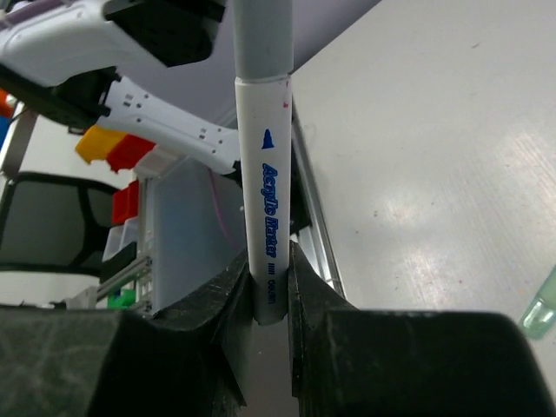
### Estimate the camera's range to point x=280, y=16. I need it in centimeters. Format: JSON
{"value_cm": 6.6}

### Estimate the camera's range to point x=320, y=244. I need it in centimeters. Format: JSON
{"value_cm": 56.3}

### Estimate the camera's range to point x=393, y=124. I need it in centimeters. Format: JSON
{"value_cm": 54.1}

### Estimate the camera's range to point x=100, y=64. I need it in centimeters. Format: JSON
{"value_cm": 29.6}

